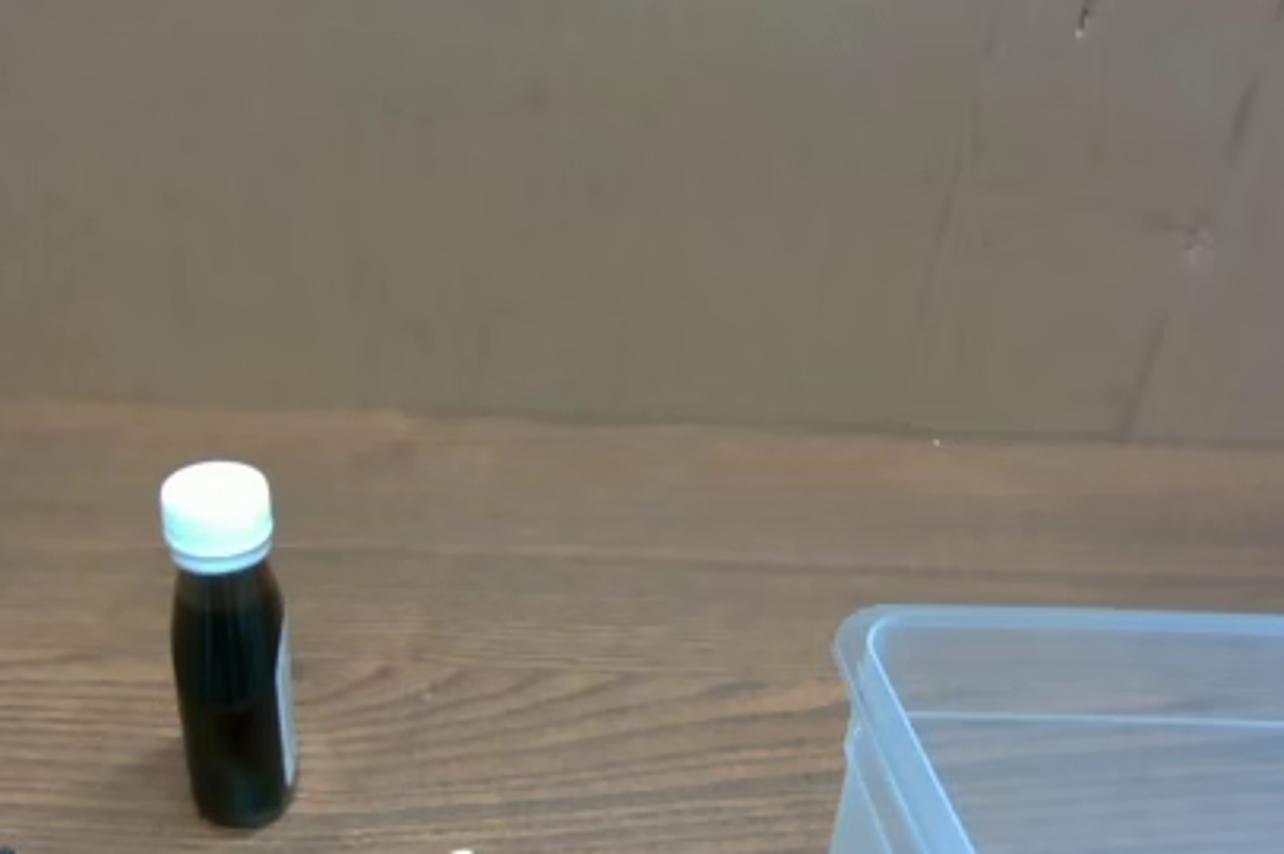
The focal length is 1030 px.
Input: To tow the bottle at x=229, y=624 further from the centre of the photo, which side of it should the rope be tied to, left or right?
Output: Left.
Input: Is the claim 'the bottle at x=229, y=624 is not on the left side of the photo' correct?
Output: No.
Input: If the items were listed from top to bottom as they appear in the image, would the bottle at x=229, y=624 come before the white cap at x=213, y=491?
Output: No.
